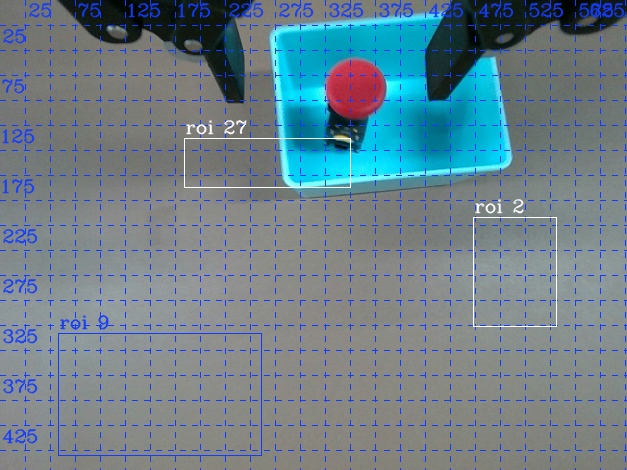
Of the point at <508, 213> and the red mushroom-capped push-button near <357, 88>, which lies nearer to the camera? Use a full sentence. Of the red mushroom-capped push-button near <357, 88> and the point at <508, 213>, the one nearer the lens is the red mushroom-capped push-button near <357, 88>.
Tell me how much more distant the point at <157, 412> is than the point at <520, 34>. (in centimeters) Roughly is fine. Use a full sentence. In this image, the point at <157, 412> is behind the point at <520, 34> by roughly 18 centimeters.
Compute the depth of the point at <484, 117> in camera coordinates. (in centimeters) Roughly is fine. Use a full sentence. The point at <484, 117> is at a depth of 26 centimeters.
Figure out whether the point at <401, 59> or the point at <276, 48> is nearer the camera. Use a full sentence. Between the point at <276, 48> and the point at <401, 59>, the one more in the foreground is the point at <276, 48>.
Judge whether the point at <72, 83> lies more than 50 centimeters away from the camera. no
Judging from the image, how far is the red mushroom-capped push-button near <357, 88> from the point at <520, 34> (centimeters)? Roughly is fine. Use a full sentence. The point at <520, 34> lies at a distance from the red mushroom-capped push-button near <357, 88> of about 13 centimeters.
